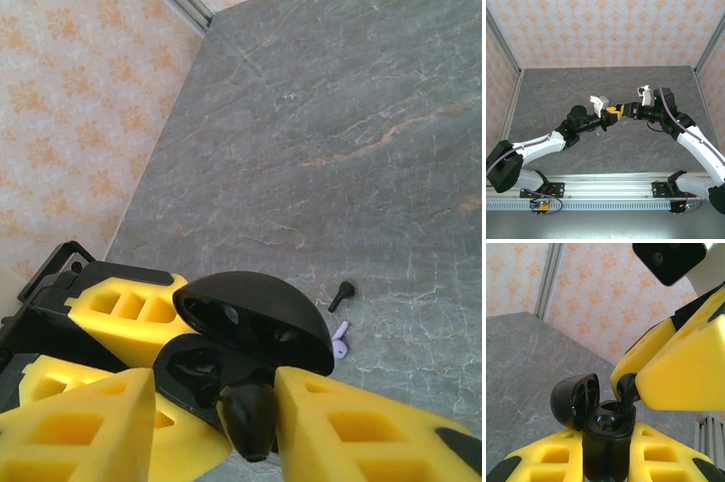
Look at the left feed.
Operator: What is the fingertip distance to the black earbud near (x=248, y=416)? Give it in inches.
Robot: 0.5 inches.
